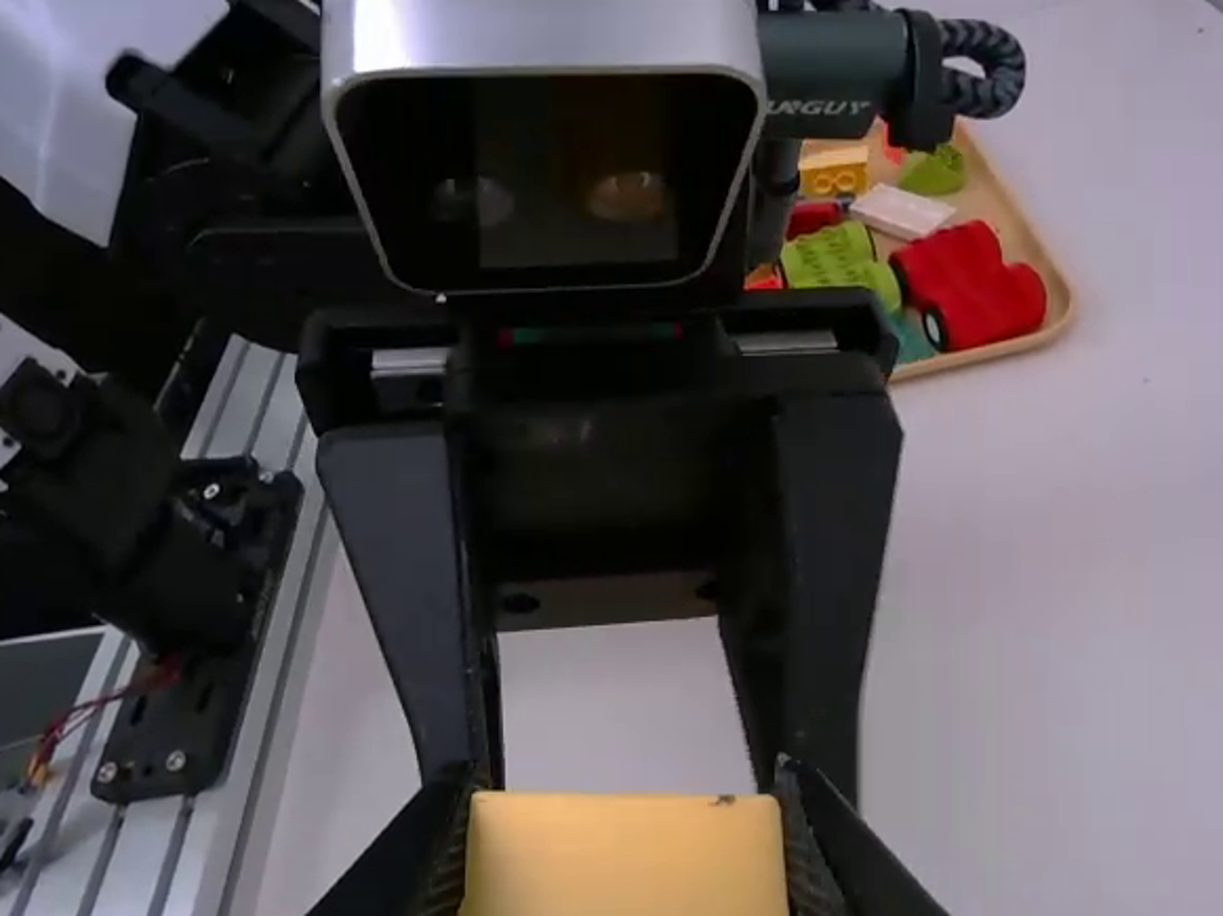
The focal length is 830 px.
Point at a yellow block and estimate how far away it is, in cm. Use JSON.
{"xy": [598, 895], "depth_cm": 7.8}
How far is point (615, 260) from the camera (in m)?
0.114
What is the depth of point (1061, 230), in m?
0.508
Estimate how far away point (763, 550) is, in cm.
13.6
